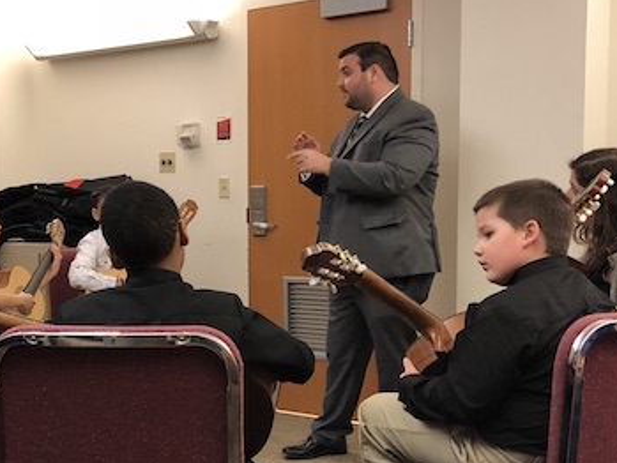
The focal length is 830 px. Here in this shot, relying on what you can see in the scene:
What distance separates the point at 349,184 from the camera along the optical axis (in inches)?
126

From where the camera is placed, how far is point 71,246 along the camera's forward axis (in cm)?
434

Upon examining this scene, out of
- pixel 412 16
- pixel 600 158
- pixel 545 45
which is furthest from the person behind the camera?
pixel 412 16

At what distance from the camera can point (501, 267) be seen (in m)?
1.76

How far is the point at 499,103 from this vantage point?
3353 millimetres

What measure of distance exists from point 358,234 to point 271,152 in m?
1.19

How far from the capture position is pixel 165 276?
60.4 inches

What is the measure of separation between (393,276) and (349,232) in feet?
0.81

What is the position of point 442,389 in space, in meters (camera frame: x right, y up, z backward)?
(0.26, -0.31, -1.63)

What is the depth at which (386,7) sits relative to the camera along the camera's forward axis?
404cm

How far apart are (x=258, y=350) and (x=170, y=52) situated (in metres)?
3.46

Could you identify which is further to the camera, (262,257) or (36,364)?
(262,257)

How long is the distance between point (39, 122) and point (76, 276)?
71.9 inches

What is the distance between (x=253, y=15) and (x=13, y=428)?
352cm

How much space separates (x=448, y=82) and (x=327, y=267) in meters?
2.33

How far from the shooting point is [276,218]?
14.3 feet

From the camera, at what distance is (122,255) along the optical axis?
1.53 m

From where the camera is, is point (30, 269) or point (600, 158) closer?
point (600, 158)

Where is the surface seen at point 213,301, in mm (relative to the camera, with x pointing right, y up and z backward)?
(-174, -127, -1502)

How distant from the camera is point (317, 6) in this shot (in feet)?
13.9

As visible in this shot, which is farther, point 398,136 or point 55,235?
point 55,235

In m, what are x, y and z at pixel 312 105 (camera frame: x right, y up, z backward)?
(0.01, 0.63, -4.24)

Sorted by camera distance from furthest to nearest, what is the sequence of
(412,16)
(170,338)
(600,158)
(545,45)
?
(412,16) > (545,45) > (600,158) > (170,338)
